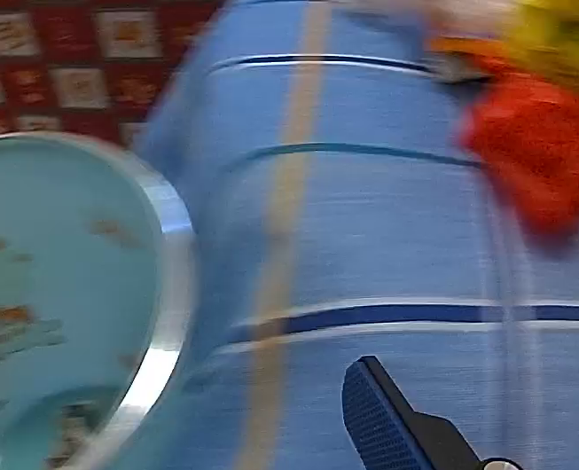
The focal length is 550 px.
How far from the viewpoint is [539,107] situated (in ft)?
0.604

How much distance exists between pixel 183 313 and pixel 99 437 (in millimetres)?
51

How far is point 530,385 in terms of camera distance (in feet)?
0.483

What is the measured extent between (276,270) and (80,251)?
16.6 centimetres

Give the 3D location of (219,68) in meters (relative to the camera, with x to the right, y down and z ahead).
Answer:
(-0.035, -0.089, 0.281)

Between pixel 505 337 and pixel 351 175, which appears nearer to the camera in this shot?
pixel 505 337

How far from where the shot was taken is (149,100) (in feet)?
2.612

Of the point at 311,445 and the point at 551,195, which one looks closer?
the point at 311,445

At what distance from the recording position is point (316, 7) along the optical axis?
1.048ft

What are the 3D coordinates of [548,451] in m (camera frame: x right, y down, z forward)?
(0.077, 0.060, 0.135)

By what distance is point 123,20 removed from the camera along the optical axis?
69.6 centimetres

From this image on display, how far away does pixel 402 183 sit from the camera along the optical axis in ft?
0.665

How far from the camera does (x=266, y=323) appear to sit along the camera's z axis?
17.9cm

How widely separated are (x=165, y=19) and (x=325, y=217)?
0.607m

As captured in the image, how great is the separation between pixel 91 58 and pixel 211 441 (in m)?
0.713

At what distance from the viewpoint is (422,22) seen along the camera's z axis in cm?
27.1

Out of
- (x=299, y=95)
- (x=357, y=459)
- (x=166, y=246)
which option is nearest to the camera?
(x=357, y=459)

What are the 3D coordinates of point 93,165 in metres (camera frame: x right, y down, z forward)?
(-0.094, -0.034, 0.250)

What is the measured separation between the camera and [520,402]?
0.473 feet

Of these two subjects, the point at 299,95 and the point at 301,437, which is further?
the point at 299,95

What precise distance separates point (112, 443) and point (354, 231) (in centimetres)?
10.4

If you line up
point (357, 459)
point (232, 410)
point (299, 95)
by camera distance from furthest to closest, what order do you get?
point (299, 95) → point (232, 410) → point (357, 459)

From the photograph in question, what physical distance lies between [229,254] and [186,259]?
0.018 metres
